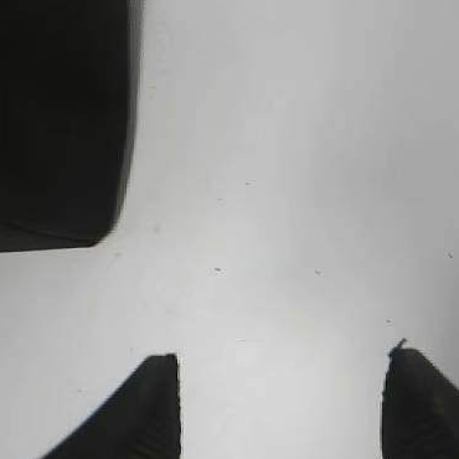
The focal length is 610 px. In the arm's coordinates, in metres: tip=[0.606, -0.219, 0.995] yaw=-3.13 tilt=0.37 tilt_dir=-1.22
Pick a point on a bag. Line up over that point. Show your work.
Bag: pixel (0, 124)
Spot straight below the gripper: (324, 293)
Gap right in the picture ≈ -0.120 m
Gap up in the picture ≈ 0.074 m
Picture right, in the arm's axes = (cos(yaw), sin(yaw)) = (cos(-3.13), sin(-3.13)) = (-1.000, -0.012)
Picture up, in the arm's axes = (-sin(yaw), cos(yaw)) = (0.012, -1.000)
Move = gap right * picture right + gap up * picture up = -0.120 * (-1.000, -0.012) + 0.074 * (0.012, -1.000) = (0.121, -0.073) m
New position = tip + move = (0.606, -0.219) + (0.121, -0.073) = (0.727, -0.292) m
Distance to move = sqrt(0.121^2 + (-0.073)^2) = 0.141 m
Lined up before moving (within 0.02 m)? 0.141 >= 0.02, so no
